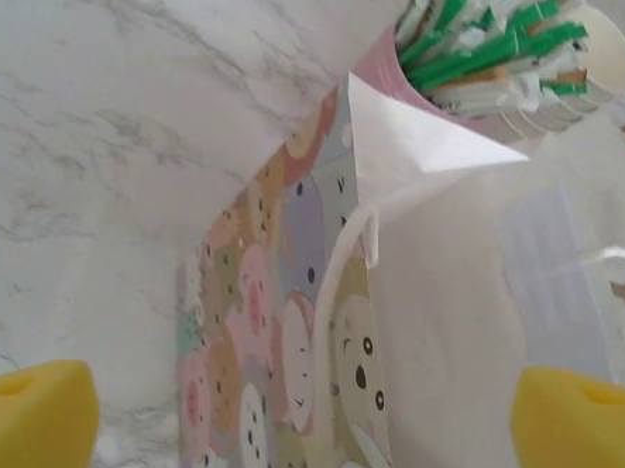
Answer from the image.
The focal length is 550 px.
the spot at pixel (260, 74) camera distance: 52.5cm
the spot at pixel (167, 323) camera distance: 40.9cm
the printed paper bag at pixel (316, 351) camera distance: 19.8cm
